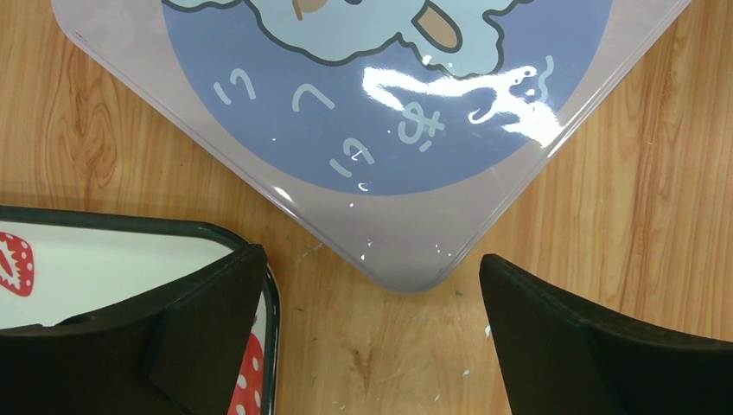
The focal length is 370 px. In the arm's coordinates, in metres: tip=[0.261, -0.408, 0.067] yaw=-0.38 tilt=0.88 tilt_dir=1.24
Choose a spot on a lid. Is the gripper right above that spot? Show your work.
Lid: pixel (388, 110)
Spot straight below the gripper: (371, 257)
Offset right in the image ~ 0.007 m
Offset up in the image ~ 0.056 m
Image right, in the arm's axes = (cos(yaw), sin(yaw)) = (cos(-0.38), sin(-0.38)) = (0.929, -0.371)
Image up, in the arm's axes = (-sin(yaw), cos(yaw)) = (0.371, 0.929)
Move = offset right * image right + offset up * image up = 0.007 * (0.929, -0.371) + 0.056 * (0.371, 0.929) = (0.027, 0.049) m
Goal = tip + move = (0.261, -0.408) + (0.027, 0.049) = (0.288, -0.359) m
Length of the move = sqrt(0.027**2 + 0.049**2) = 0.056 m
Lined up (within 0.02 m)? 0.056 >= 0.02, so no
